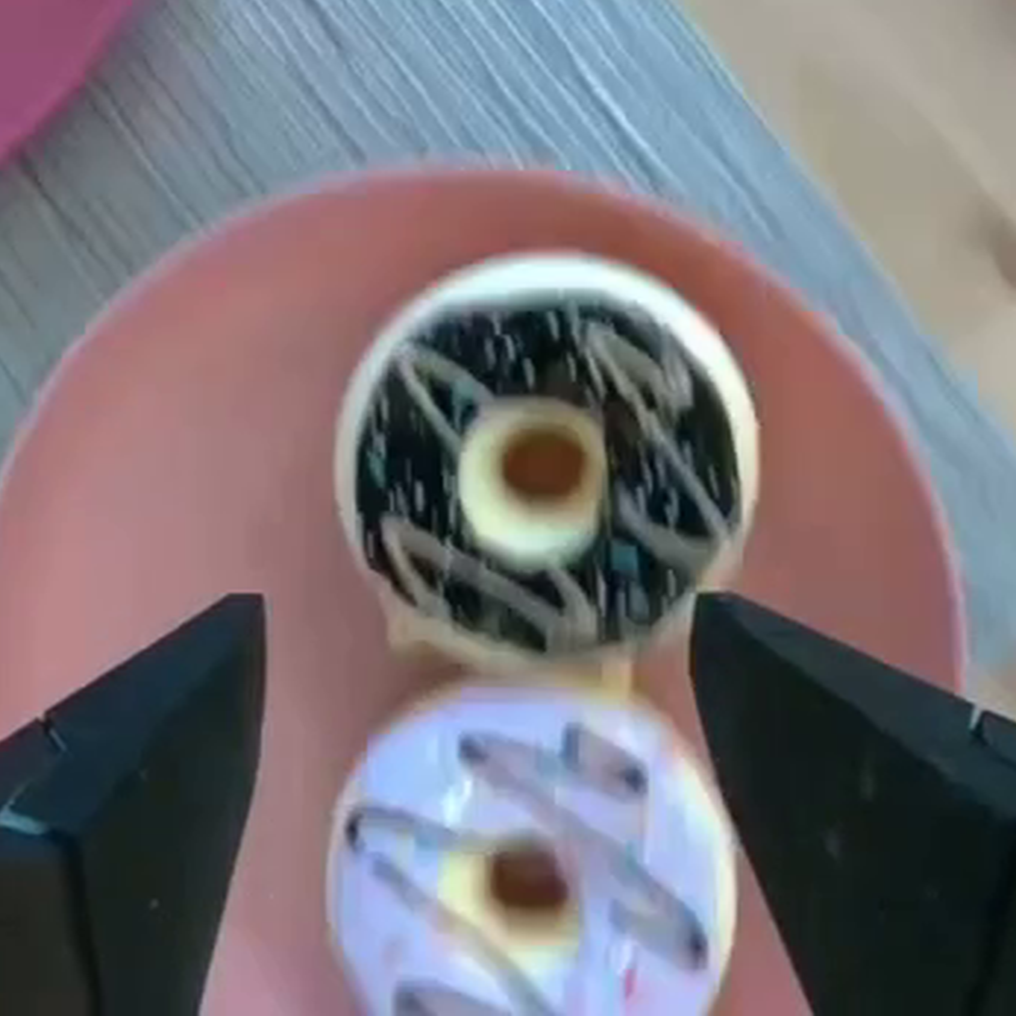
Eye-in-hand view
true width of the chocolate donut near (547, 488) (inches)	3
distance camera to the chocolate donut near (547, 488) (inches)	7
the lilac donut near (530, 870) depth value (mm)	180
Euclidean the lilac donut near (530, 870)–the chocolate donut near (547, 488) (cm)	7
